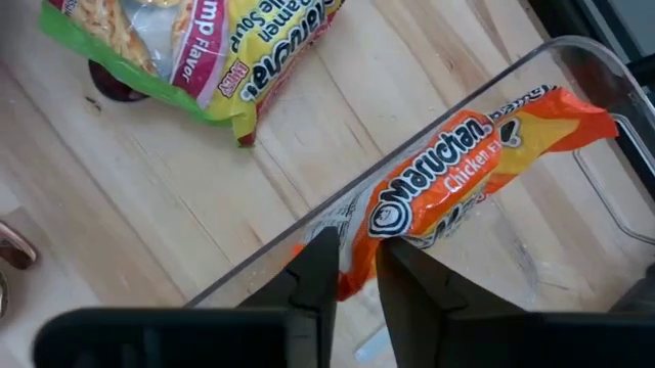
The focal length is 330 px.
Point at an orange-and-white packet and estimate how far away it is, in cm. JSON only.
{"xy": [410, 203], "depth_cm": 10.4}
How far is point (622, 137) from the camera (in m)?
0.266
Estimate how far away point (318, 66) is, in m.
0.219
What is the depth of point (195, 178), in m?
0.197
